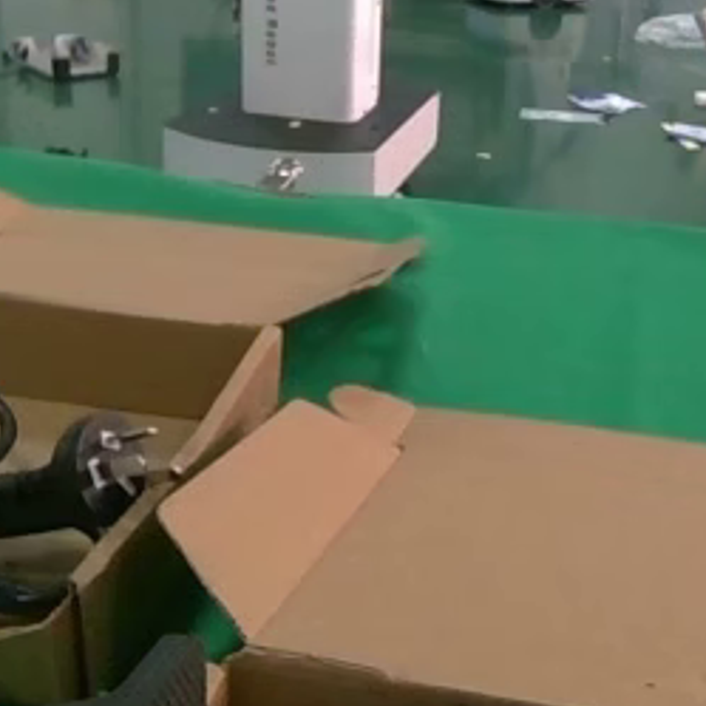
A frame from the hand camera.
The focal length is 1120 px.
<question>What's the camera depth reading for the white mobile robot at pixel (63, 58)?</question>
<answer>3997 millimetres</answer>
